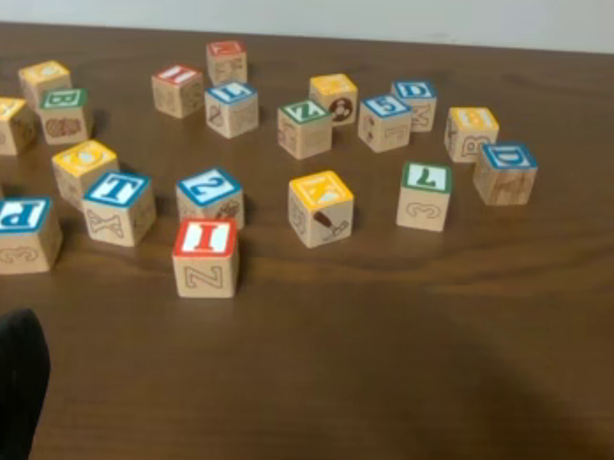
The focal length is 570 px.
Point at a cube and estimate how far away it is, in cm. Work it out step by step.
Position in the image: (321, 201)
Edges: (311, 174), (330, 240)
Apparent size = √((330 − 311)² + (240 − 174)²) = 69 px
Physical size ≈ 4.1 cm
Distance from the camera = focal length × physical size / apparent size = 570 × 4.1 / 69 = 33.9 cm
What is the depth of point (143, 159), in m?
0.410
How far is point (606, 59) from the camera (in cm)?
58.8
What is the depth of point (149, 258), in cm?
32.7
